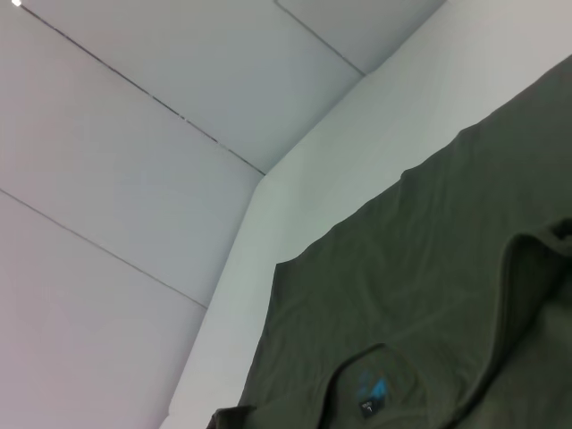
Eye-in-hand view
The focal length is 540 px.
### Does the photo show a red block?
No.

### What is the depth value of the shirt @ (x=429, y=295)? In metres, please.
Approx. 0.469m.

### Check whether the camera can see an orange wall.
No.

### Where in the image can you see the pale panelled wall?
(x=135, y=135)

